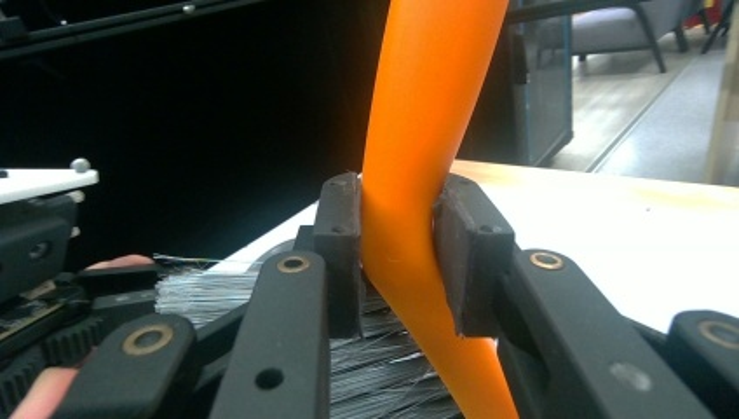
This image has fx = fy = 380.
Does point (x=218, y=77) or point (x=589, y=82) sit farther from the camera?
Point (x=589, y=82).
Using depth, how far is point (x=218, y=77) from point (x=93, y=315), in millimetres? No need to be exact.
Roughly 984 millimeters.
Point (x=466, y=381) and point (x=725, y=175): which of them is farther from the lens?
Point (x=725, y=175).
Distance of point (x=171, y=334) from camera < 100 millimeters? (yes/no)
Yes.
How far is point (x=171, y=334) to point (x=589, y=82), in millimetres? No need to be exact.
Roughly 3569 millimeters.
distance from camera to point (x=366, y=243), in millimetres? No need to be exact.
Roughly 98 millimeters.
